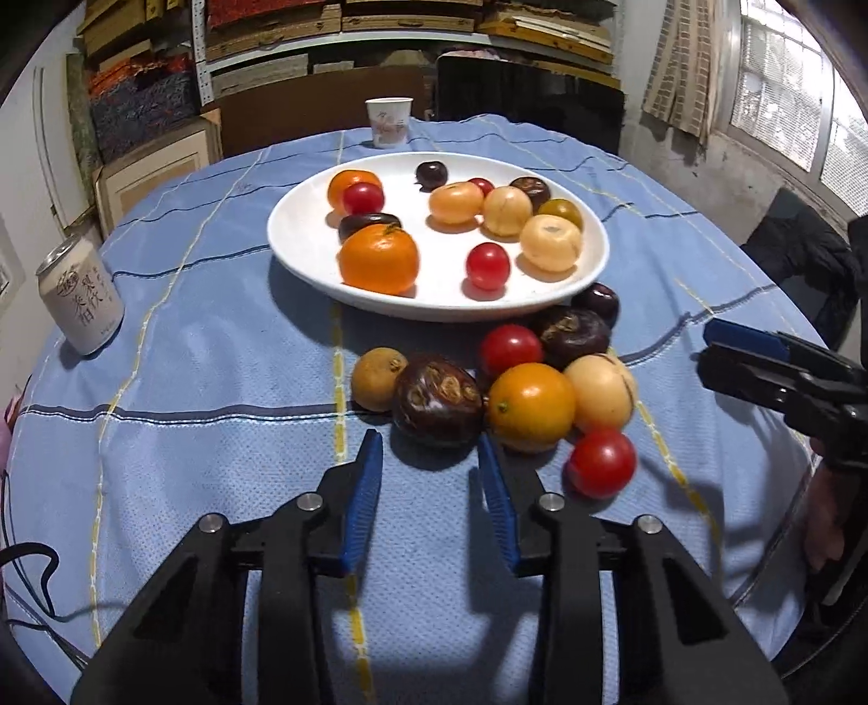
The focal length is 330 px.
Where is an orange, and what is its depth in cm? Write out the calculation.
Location: (378, 258)
Endpoints: (341, 248), (419, 265)
Size in pixels = √((419 − 341)² + (265 − 248)²) = 80 px
Actual size ≈ 4.4 cm
Distance from the camera = focal length × actual size ÷ size in pixels = 330 × 4.4 ÷ 80 = 18.2 cm
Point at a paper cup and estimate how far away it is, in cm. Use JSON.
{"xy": [390, 113], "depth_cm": 40.4}
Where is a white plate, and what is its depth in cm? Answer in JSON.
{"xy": [302, 238], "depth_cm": 22.9}
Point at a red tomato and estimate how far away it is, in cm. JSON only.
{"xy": [601, 466], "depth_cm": 11.3}
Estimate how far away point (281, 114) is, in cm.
93.5
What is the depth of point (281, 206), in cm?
22.3
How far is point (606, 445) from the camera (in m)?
0.118
